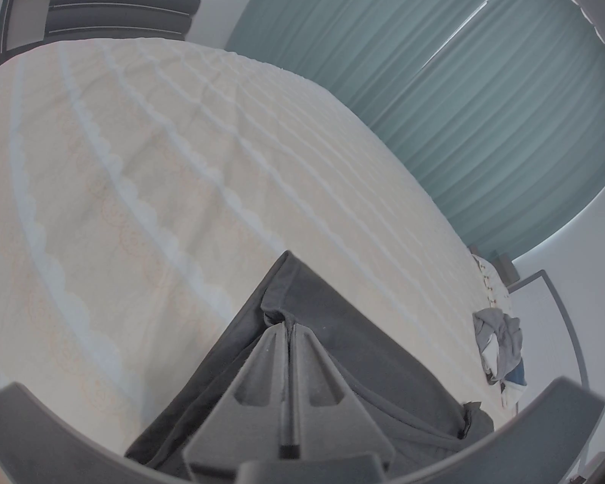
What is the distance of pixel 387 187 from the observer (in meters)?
0.52

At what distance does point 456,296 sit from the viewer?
1.529ft

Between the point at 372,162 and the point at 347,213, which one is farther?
the point at 372,162

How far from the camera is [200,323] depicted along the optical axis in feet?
0.37

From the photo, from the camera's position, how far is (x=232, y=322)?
12.6 centimetres

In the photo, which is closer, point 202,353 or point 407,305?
point 202,353

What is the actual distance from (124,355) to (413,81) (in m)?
1.73

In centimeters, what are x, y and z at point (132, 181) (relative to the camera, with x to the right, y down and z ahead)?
(-13.3, -4.6, 11.8)

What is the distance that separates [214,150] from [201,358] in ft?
0.64

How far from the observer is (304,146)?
0.33m

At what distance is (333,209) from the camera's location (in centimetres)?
27.5

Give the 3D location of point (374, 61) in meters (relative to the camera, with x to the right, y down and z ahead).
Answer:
(0.543, -1.271, 1.039)

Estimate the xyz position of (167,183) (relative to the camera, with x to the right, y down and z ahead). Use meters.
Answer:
(-0.112, -0.048, 0.138)

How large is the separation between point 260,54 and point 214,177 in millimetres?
1991

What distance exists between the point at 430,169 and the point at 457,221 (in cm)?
48.1

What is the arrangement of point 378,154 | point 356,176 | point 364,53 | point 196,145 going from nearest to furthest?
point 196,145 < point 356,176 < point 378,154 < point 364,53

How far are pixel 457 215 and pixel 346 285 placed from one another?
5.424ft

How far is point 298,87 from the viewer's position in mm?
617

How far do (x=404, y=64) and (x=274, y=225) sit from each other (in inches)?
63.38

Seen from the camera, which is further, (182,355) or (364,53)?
(364,53)

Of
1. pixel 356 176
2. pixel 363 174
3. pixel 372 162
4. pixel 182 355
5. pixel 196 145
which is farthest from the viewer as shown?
pixel 372 162

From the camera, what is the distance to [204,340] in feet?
0.35

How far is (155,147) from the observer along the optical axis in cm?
14.4
